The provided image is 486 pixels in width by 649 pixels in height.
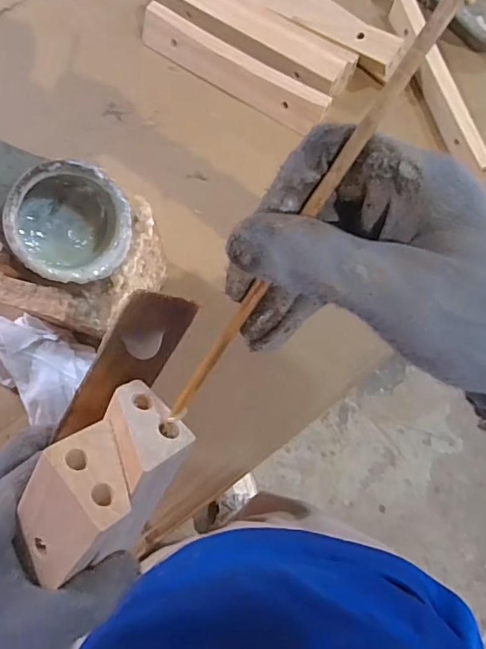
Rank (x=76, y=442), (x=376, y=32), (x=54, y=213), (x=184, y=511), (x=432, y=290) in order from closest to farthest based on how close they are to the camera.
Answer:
(x=432, y=290), (x=76, y=442), (x=54, y=213), (x=184, y=511), (x=376, y=32)

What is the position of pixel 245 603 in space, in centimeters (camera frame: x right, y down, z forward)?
(0.1, 17.1, 32.5)

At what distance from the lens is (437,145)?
1.901 feet

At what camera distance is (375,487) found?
1258 mm

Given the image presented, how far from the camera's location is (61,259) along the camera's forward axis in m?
0.37

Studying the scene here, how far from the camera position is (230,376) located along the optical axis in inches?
19.92

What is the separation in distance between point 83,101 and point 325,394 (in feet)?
1.43

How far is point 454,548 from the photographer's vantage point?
1243 mm

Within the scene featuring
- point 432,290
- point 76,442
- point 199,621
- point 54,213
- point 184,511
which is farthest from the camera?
point 184,511

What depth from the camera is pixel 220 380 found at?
506 mm

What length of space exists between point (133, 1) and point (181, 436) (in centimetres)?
59.5

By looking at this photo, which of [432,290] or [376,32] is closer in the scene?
[432,290]

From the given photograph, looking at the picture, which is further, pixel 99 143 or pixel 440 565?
pixel 440 565

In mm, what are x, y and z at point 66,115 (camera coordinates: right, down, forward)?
(-209, -248, 559)

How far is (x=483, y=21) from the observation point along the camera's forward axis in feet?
1.95

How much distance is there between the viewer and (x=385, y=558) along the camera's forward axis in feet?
1.44

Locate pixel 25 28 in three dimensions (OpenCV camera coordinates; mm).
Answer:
(-271, -369, 575)

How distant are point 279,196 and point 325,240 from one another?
0.075 feet

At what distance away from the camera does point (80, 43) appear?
57.6 centimetres

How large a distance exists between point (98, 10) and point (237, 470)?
0.57m

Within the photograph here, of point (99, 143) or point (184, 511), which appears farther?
point (99, 143)

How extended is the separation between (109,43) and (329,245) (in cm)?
56.6

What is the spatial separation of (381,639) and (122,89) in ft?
1.89
